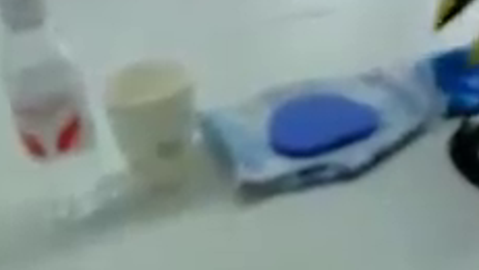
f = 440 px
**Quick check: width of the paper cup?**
Roughly 2.5 inches

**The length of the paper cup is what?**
Roughly 4.0 inches

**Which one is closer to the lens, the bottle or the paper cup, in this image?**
The bottle

